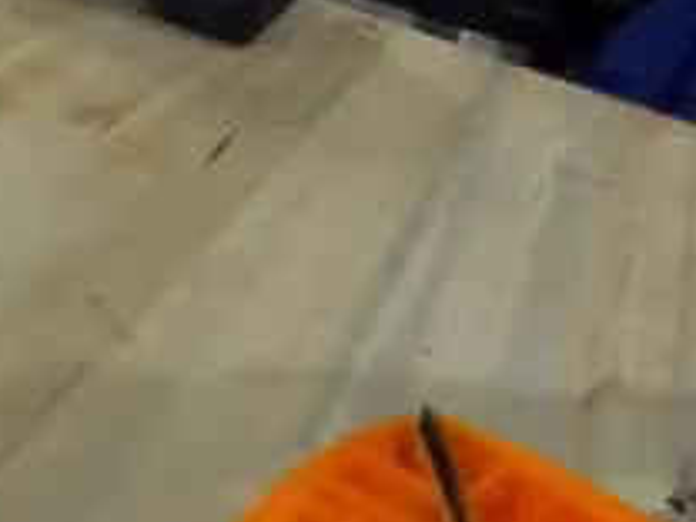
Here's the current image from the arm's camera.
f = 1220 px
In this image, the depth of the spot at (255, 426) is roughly 18.5in.
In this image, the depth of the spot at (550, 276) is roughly 26.1in.
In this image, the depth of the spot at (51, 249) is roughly 21.2in.
